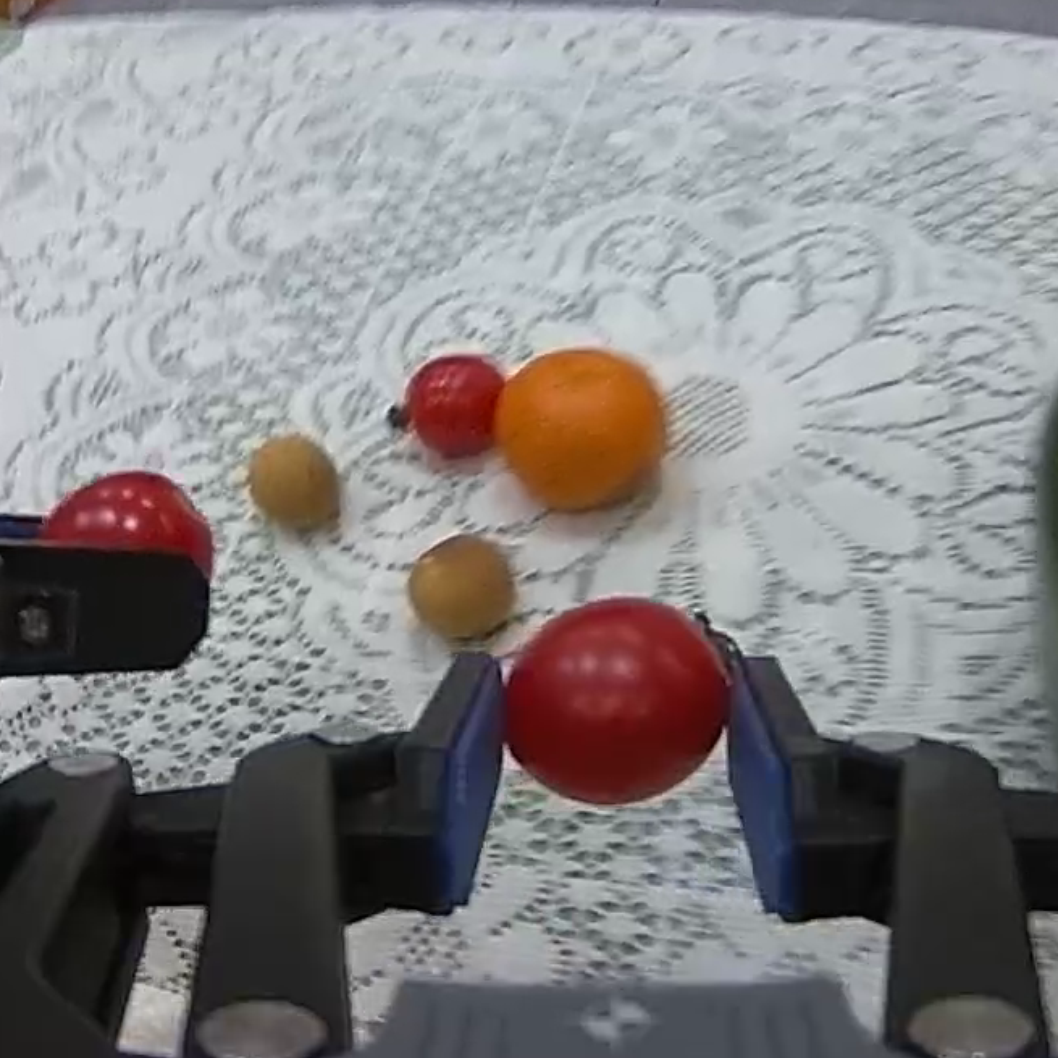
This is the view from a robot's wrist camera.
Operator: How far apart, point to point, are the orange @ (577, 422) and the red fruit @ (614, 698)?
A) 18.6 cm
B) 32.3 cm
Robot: A) 18.6 cm
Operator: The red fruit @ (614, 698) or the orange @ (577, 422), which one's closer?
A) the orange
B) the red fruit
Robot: B) the red fruit
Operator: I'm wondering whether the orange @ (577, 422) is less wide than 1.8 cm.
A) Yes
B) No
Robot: B) No
